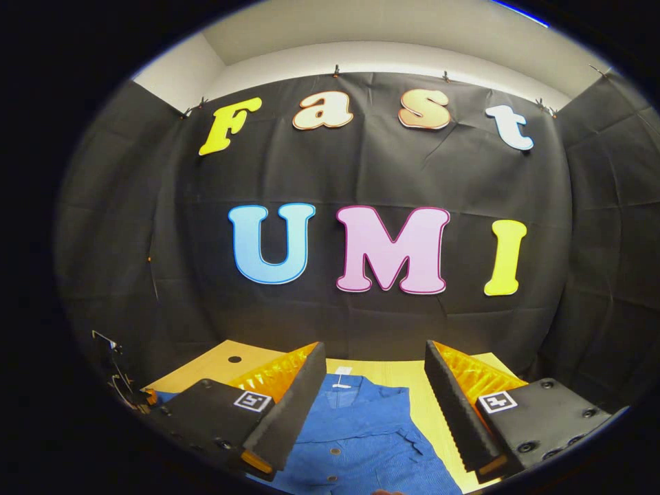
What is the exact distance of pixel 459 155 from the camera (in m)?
0.621

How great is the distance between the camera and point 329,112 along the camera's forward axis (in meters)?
0.727

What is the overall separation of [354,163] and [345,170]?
0.042 m

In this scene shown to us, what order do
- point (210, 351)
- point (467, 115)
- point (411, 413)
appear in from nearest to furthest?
point (411, 413), point (467, 115), point (210, 351)

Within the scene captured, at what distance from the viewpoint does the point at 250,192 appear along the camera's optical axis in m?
0.782

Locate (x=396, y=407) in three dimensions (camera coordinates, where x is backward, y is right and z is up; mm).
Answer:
(-413, 147, -479)

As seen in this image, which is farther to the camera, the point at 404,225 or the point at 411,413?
the point at 404,225

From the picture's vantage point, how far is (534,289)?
1.884 feet

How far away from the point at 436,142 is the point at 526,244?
0.557 metres

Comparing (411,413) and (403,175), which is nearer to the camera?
(411,413)

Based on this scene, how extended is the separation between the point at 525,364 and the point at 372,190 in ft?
3.818

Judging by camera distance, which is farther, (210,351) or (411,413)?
(210,351)

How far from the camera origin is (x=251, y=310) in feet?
2.589

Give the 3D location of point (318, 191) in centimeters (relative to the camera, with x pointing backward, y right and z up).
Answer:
(-74.4, -4.4, 22.0)

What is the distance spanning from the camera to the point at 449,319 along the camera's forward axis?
2.183 ft

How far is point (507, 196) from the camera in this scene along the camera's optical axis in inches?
23.10

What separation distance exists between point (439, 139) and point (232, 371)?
3.920 ft

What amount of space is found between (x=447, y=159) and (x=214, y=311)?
109.2 centimetres

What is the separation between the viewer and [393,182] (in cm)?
68.3

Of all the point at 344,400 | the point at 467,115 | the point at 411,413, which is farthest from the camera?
the point at 467,115

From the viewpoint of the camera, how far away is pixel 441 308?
670mm

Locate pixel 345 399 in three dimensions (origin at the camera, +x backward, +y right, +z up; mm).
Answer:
(-480, 17, -485)

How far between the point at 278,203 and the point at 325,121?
16.08 inches
